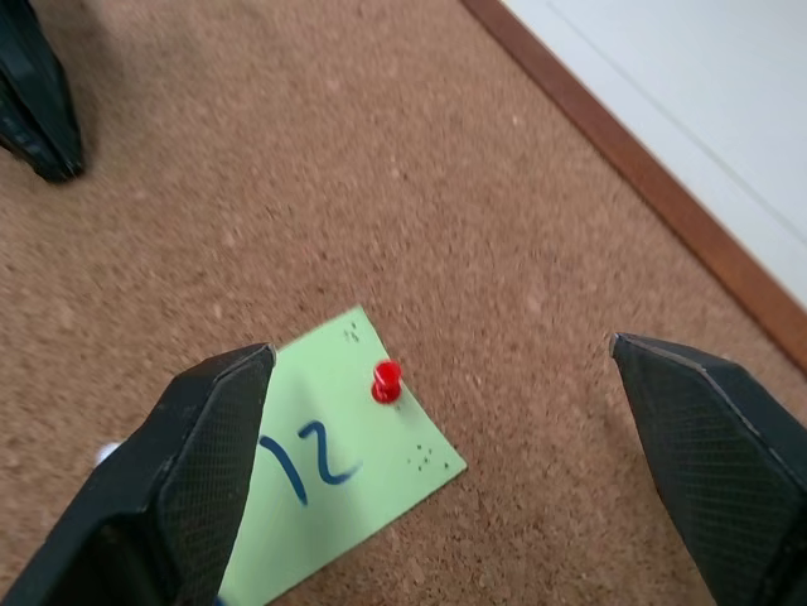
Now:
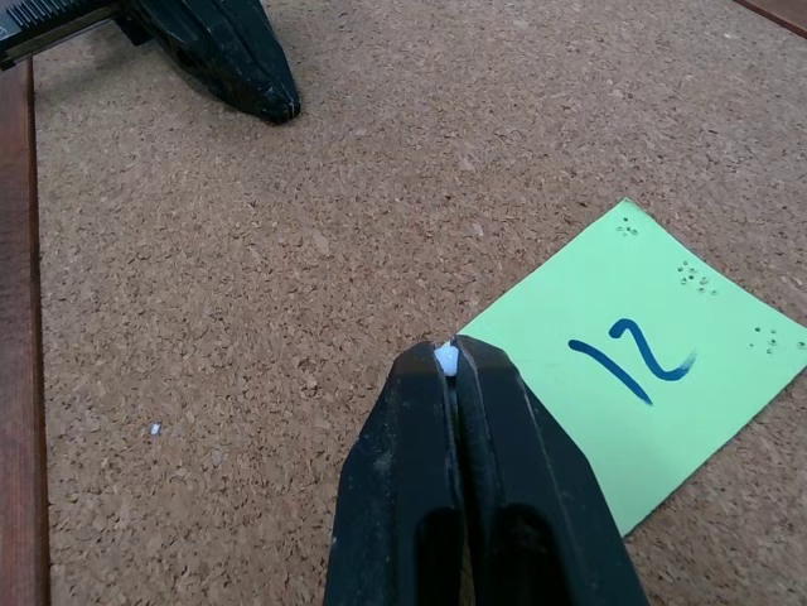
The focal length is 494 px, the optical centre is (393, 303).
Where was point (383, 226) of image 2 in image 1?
[130, 301]
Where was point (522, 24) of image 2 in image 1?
[334, 85]
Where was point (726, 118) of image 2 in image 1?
[482, 208]
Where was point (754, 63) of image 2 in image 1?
[527, 153]
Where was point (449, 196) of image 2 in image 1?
[201, 273]
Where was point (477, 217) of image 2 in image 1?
[220, 298]
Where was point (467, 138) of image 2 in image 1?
[238, 210]
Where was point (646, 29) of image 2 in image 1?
[446, 104]
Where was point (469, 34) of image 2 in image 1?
[280, 91]
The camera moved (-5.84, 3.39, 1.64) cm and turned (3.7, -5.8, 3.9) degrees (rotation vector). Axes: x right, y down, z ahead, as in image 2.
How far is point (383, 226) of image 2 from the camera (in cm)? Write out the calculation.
In image 1: (130, 301)
Lens distortion: small
With the camera's turn undone = (130, 301) rotated by (-3.7, 5.8, -3.9) degrees = (192, 348)
Disparity in x = 192 - 383 = -191 px
Pixels from centre = 192 - 393 = -201 px
Depth = (focal length * move right - pixels from centre * move ahead) / disparity = (494 * (-5.84) - (-201) * 1.64) / (-191) = (-2884.96 - (-329.64)) / (-191) = -2555.32 / (-191) = 13.4 cm
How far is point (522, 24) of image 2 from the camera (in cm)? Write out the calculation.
In image 1: (334, 85)
Lens distortion: small
With the camera's turn undone = (334, 85) rotated by (-3.7, 5.8, -3.9) degrees = (372, 126)
Disparity in x = 372 - 522 = -150 px
Pixels from centre = 372 - 393 = -21 px
Depth = (focal length * move right - pixels from centre * move ahead) / disparity = (494 * (-5.84) - (-21) * 1.64) / (-150) = (-2884.96 - (-34.44)) / (-150) = -2850.52 / (-150) = 19.0 cm
